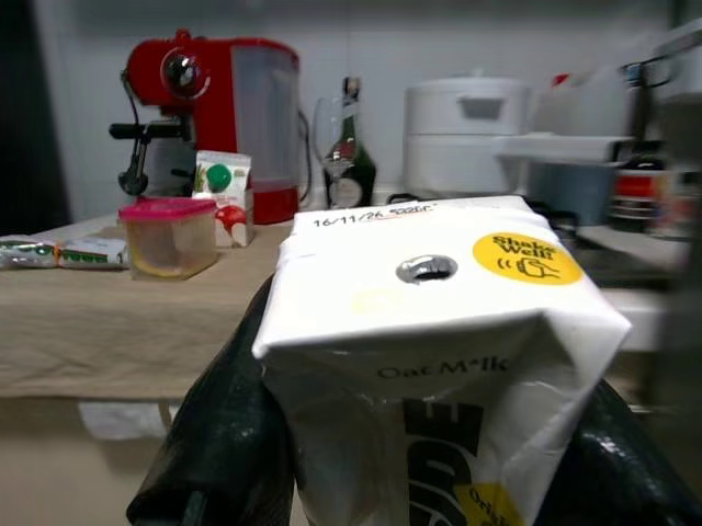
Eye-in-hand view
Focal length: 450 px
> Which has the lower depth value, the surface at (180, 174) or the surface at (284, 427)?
Between the surface at (284, 427) and the surface at (180, 174), the nearer to the camera turns out to be the surface at (284, 427).
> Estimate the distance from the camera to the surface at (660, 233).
From the lens, the surface at (660, 233) is about 613 mm away.
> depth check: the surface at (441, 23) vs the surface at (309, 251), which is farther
Of the surface at (441, 23) and the surface at (309, 251), the one with the larger depth is the surface at (441, 23).
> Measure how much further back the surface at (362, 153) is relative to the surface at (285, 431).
Behind the surface at (285, 431), at a greater camera distance, sits the surface at (362, 153), by 707 mm.
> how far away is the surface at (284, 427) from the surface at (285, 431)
Measured in 3D, the distance from the surface at (285, 431) to the surface at (284, 427) is 1 mm.
